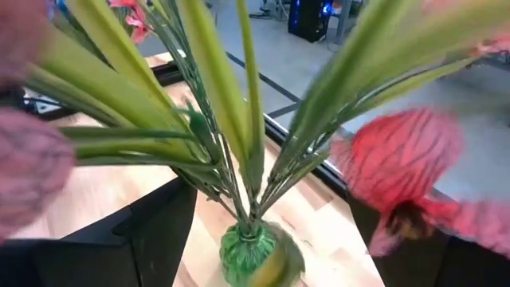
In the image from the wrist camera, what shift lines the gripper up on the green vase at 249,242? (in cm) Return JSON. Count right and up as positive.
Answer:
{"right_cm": -1.5, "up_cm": -12.8}
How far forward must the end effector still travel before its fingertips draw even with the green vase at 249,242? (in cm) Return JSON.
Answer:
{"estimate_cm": 10.8}
